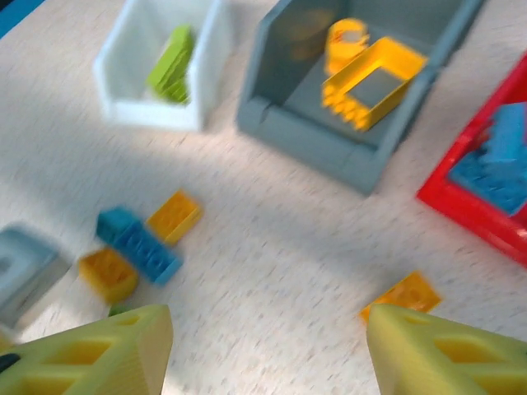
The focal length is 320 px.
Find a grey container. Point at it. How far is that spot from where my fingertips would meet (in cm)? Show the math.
Where the fingertips would meet: pixel (269, 320), depth ≈ 9.3 cm
Grey container: pixel (313, 140), depth ≈ 29.7 cm
Forward = object depth - fingertip depth = 29.7 - 9.3 = 20.4 cm
Right of the fingertips ≈ 4.3 cm
Down from the fingertips ≈ -9.0 cm
Straight-line distance = sqrt(forward^2 + right^2 + down^2) = sqrt(20.4^2 + 4.3^2 + (-9.0)^2) = 22.7 cm
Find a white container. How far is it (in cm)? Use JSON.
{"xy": [149, 111], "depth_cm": 35.5}
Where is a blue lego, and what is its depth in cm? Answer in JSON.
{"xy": [138, 242], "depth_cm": 31.9}
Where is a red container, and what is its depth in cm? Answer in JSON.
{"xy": [461, 210], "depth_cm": 27.4}
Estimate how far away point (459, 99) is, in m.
0.363
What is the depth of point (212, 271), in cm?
31.6
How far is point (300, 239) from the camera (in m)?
0.319
